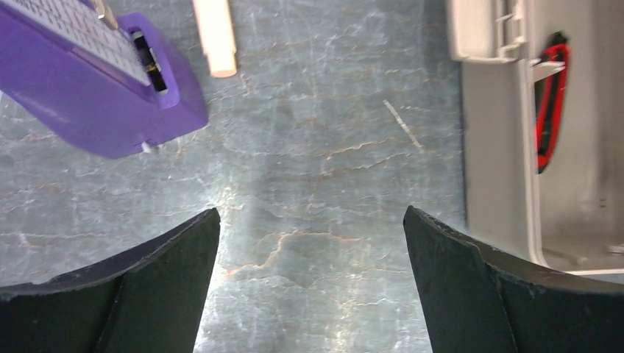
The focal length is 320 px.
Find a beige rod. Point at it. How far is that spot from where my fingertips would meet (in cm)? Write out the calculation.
Where the fingertips would meet: at (312, 217), depth ≈ 14.9 cm
Beige rod: at (213, 18), depth ≈ 28.9 cm
Ahead = object depth − fingertip depth = 28.9 − 14.9 = 14.0 cm
Right of the fingertips ≈ -9.3 cm
Down from the fingertips ≈ -16.5 cm
Distance = √(ahead² + right² + down²) = √(14.0² + (-9.3)² + (-16.5)²) = 23.6 cm
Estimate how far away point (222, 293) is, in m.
0.309
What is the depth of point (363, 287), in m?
0.328
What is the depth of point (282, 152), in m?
0.323
